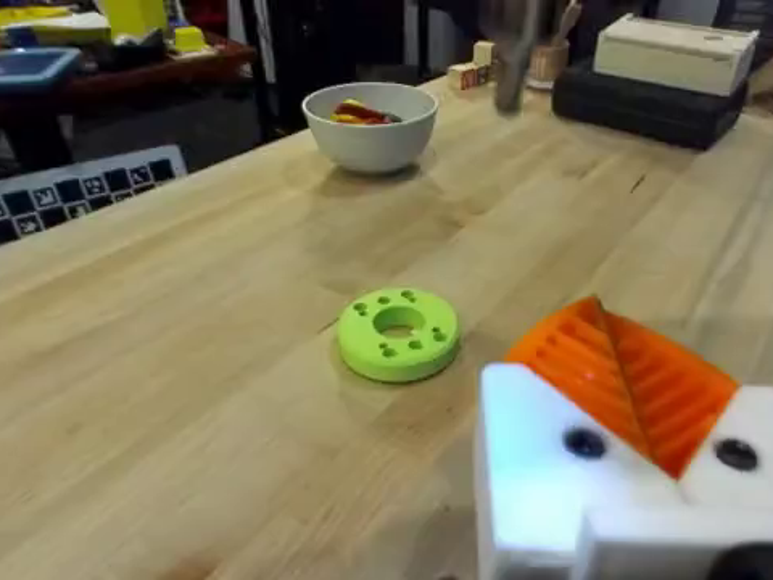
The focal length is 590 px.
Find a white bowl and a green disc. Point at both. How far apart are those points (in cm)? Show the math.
White bowl: at (367, 147), depth ≈ 61.9 cm
Green disc: at (400, 323), depth ≈ 44.7 cm
Offset in the image plane ≈ 18.4 cm
Depth offset = 61.9 - 44.7 = 17.2 cm
Straight-line distance = sqrt(offset in the image plane^2 + depth offset^2) = sqrt(18.4^2 + 17.2^2) = 25.2 cm
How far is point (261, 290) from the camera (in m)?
0.489
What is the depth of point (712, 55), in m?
0.757
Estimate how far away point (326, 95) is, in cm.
69.3
